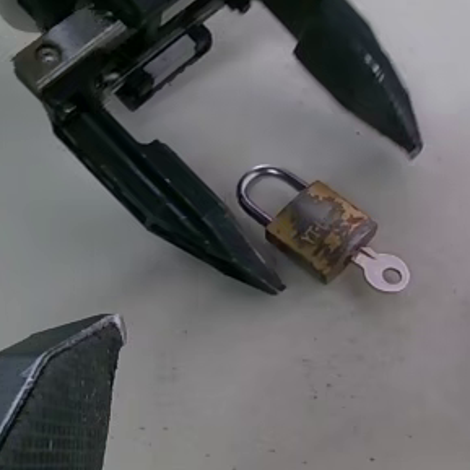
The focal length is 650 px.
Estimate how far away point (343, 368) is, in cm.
17.4
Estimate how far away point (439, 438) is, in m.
0.16
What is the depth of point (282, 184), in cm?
20.1
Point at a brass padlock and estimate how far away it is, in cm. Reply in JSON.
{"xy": [322, 231], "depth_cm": 18.4}
